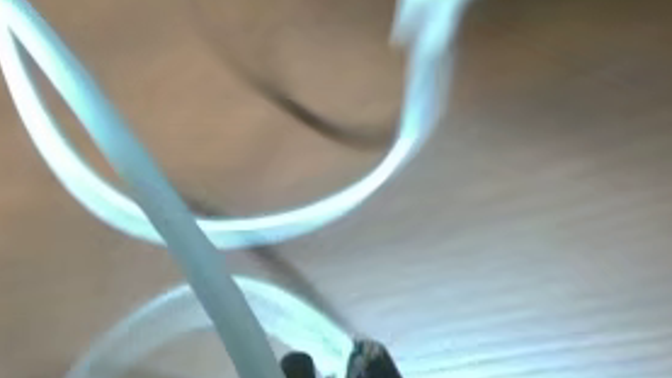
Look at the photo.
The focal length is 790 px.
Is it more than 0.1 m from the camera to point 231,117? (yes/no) yes
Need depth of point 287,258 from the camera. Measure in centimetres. 19.4 cm.
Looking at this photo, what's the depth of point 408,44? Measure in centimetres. Estimated at 18.2 cm.
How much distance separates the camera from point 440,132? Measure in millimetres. 182 mm.
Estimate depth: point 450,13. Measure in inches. Approximately 7.1 in.
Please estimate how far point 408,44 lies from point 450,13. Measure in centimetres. Best guess: 1.2 cm.
